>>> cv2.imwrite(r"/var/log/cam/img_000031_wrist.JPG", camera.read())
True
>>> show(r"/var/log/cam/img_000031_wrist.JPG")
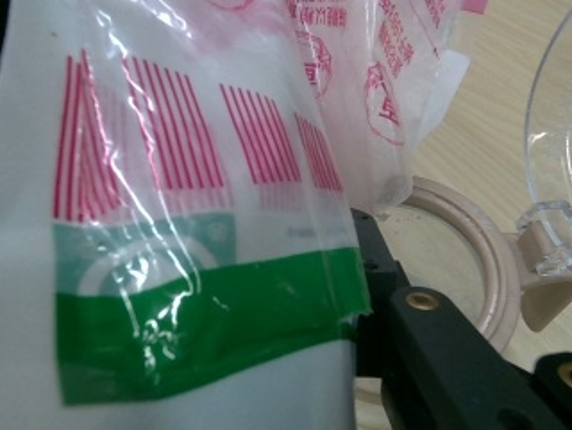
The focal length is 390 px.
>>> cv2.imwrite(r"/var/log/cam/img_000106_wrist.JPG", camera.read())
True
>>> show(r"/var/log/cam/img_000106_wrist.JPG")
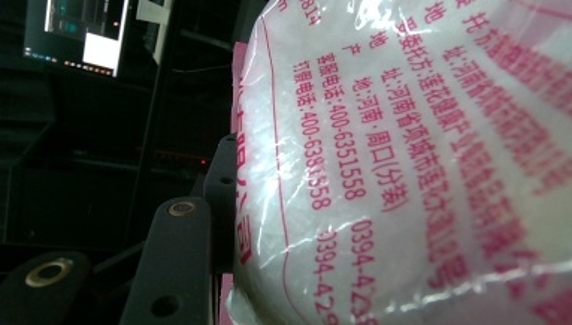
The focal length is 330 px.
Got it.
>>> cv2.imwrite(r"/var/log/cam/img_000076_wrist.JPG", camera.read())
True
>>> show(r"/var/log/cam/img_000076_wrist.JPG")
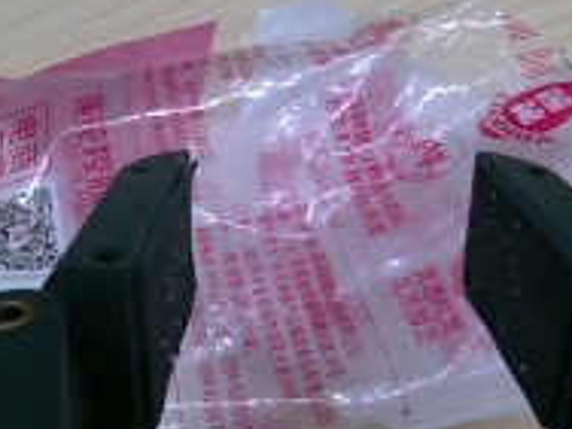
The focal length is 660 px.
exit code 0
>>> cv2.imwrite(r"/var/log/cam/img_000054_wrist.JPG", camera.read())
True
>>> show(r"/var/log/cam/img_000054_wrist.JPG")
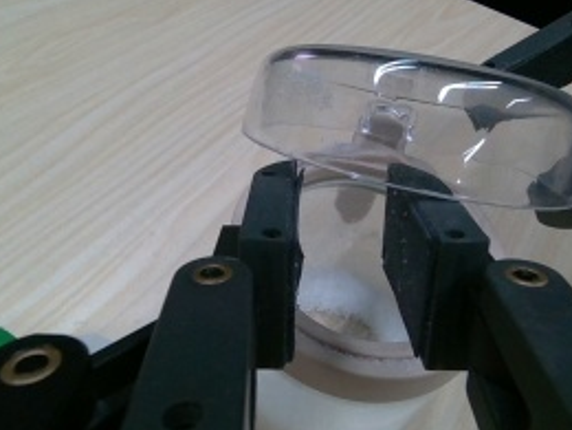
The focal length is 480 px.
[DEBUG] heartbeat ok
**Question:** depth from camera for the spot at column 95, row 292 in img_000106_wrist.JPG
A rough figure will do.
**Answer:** Approx. 6 centimetres.

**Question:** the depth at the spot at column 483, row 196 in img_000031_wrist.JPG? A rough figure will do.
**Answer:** Approx. 24 centimetres.

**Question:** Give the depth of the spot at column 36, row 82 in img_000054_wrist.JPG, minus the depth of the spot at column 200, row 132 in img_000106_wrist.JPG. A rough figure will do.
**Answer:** -167 centimetres.

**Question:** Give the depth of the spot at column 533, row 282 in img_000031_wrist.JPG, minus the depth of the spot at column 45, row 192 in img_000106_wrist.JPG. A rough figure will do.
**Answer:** -134 centimetres.

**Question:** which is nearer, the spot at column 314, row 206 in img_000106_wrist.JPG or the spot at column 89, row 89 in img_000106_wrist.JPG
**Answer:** The spot at column 314, row 206 in img_000106_wrist.JPG.

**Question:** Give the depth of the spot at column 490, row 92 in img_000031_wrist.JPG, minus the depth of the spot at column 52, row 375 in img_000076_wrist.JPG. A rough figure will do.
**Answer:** 23 centimetres.

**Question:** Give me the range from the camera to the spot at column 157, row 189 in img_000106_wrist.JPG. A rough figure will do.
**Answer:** Approx. 171 centimetres.

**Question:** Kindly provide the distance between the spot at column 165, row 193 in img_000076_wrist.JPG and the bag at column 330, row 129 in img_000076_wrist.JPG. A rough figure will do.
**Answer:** Approx. 9 centimetres.

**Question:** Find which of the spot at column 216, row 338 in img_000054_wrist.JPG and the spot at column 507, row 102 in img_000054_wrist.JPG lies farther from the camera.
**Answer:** The spot at column 507, row 102 in img_000054_wrist.JPG.

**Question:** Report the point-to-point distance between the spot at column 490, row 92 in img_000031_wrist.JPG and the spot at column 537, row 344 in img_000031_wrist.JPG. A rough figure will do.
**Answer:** Approx. 19 centimetres.

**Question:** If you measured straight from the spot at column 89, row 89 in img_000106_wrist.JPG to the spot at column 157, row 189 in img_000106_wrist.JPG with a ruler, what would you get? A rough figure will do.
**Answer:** Approx. 74 centimetres.

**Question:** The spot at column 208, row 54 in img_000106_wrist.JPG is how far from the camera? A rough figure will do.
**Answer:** Approx. 190 centimetres.

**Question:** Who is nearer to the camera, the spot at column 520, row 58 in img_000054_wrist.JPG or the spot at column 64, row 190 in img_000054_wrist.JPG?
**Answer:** The spot at column 520, row 58 in img_000054_wrist.JPG.

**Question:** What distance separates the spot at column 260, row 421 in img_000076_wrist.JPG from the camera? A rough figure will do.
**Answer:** Approx. 13 centimetres.

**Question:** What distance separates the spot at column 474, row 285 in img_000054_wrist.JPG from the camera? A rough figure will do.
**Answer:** Approx. 8 centimetres.

